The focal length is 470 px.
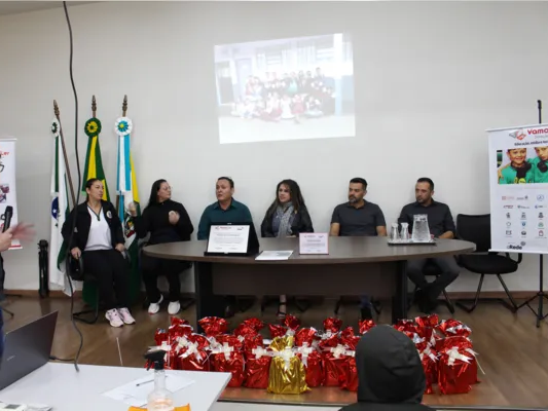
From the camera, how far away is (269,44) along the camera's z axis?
4.49 meters

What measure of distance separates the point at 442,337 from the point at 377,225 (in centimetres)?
157

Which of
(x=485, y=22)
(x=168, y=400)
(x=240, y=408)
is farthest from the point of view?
(x=485, y=22)

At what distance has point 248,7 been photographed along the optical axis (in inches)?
177

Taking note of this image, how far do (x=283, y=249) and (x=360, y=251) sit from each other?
0.47 m

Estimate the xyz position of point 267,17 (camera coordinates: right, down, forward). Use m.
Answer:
(-0.06, -1.78, 4.50)

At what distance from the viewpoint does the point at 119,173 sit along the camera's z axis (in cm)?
451

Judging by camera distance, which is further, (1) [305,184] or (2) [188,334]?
(1) [305,184]

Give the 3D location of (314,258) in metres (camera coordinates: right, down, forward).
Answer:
(0.20, 0.27, 2.47)

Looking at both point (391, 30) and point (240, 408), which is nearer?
point (240, 408)

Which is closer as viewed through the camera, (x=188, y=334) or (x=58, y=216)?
(x=188, y=334)

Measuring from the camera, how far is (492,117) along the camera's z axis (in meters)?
4.35

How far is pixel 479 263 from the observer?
3968 millimetres

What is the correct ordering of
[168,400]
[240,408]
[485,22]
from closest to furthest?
[168,400]
[240,408]
[485,22]

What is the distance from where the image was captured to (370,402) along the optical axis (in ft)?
4.22

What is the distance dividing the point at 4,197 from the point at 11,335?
346 centimetres

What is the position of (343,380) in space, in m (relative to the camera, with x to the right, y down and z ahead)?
(0.37, 0.92, 2.53)

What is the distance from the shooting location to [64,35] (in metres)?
4.72

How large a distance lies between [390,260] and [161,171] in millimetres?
2842

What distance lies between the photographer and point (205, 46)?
458 centimetres

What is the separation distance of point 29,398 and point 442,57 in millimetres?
4233

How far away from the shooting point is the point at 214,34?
4.57 meters

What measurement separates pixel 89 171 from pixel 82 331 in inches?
63.1
